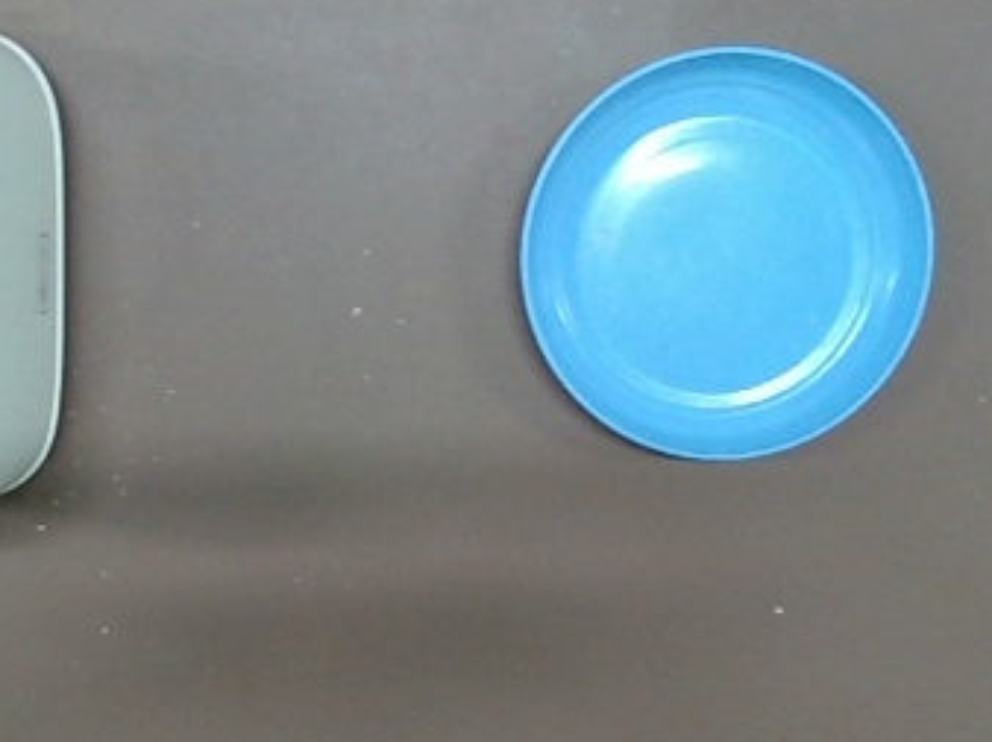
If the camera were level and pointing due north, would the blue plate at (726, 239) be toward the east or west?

East

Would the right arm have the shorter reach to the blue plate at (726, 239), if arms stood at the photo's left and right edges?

Yes

